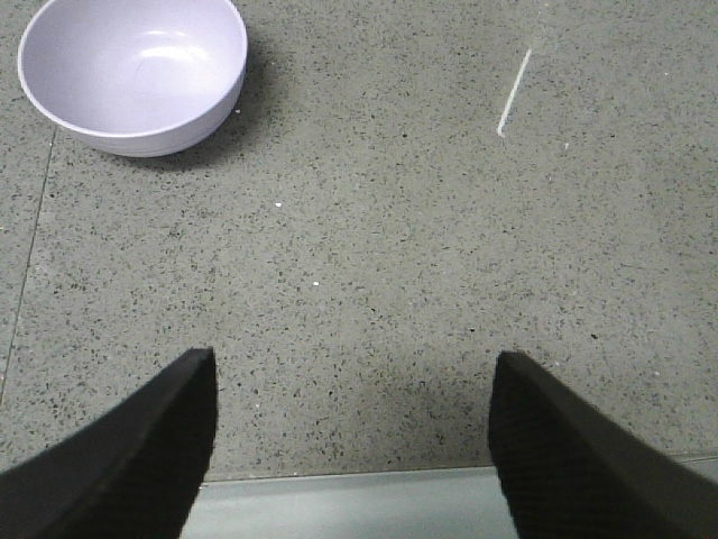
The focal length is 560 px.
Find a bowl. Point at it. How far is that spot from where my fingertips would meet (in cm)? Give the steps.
Where the fingertips would meet: at (358, 391), depth ~ 12.0 cm
Bowl: at (140, 78), depth ~ 38.4 cm
Forward = object depth - fingertip depth = 38.4 - 12.0 = 26.4 cm
Right of the fingertips ~ -14.9 cm
Down from the fingertips ~ -14.9 cm
Total distance = sqrt(forward**2 + right**2 + down**2) = sqrt(26.4**2 + (-14.9)**2 + (-14.9)**2) = 33.8 cm
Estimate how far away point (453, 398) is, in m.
0.317
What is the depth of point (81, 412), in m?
0.303
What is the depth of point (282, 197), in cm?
36.5
